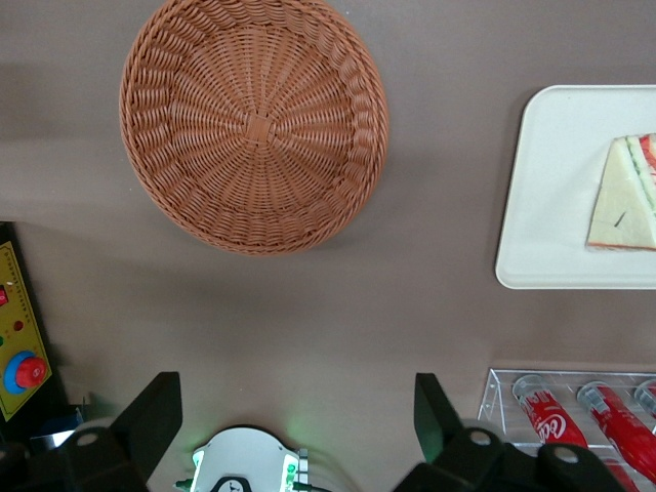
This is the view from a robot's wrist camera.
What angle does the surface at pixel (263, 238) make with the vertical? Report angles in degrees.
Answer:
33
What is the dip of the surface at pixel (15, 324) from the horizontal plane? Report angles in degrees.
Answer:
90
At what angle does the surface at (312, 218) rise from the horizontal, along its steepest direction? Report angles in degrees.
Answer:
54
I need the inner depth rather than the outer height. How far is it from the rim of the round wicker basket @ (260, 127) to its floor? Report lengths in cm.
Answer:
4.6
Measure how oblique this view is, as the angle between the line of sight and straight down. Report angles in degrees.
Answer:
24
